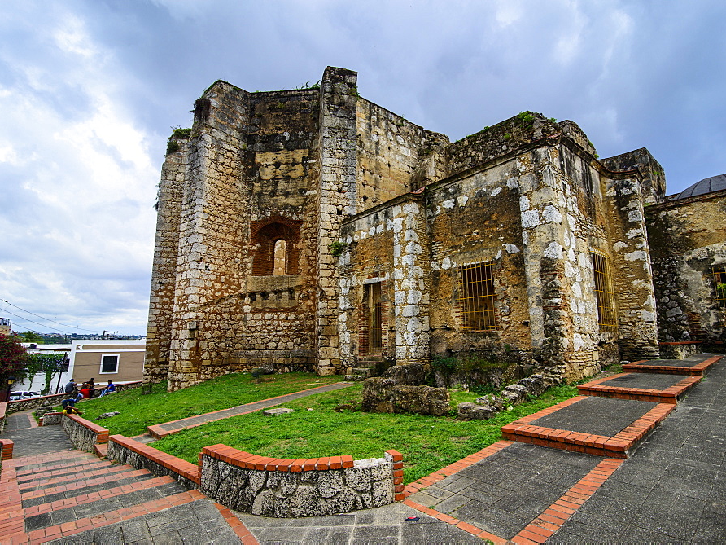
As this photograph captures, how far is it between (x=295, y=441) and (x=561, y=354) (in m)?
5.38

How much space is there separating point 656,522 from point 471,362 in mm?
6163

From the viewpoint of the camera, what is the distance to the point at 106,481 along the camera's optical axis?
5126 millimetres

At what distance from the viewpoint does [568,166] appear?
8.98 meters

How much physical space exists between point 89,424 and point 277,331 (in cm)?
615

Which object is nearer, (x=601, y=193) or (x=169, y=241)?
(x=601, y=193)

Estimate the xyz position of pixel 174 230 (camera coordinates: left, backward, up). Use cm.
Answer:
(827, -1703, 184)

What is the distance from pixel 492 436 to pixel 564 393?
2.62 m

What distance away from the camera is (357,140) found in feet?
47.8

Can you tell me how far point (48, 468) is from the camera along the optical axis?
695 centimetres

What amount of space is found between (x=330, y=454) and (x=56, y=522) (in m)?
2.56

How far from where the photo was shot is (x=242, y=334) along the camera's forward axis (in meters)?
14.6

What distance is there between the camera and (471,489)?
3440mm

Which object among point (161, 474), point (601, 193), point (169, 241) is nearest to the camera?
point (161, 474)

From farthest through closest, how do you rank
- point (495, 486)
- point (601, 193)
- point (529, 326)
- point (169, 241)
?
point (169, 241) > point (601, 193) > point (529, 326) > point (495, 486)

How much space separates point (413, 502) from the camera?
325cm

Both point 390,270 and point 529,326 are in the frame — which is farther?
point 390,270

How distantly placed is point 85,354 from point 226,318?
2849 centimetres

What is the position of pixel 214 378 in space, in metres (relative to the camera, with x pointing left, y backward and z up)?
(5.26, -13.70, -3.76)

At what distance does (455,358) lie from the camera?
921cm

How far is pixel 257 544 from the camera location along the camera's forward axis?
2794 mm

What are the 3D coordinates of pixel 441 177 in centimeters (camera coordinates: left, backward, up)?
(-331, -1563, 399)

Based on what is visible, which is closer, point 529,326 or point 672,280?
point 529,326
